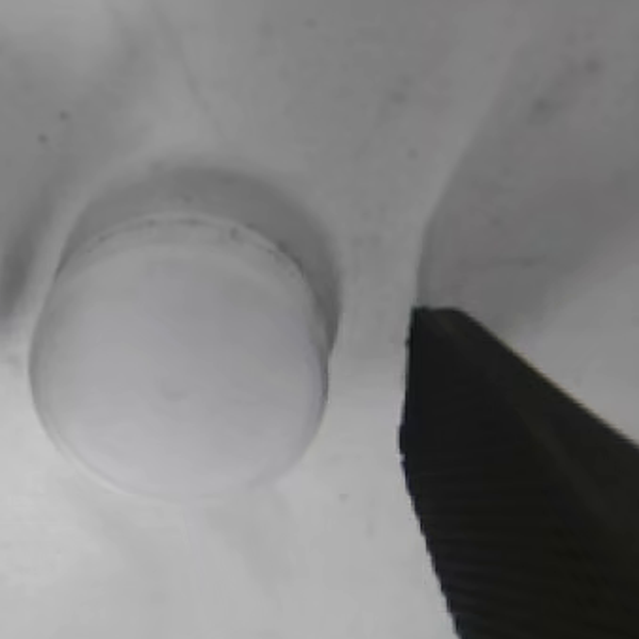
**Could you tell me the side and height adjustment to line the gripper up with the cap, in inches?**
right: 0.0 inches, then up: 0.2 inches

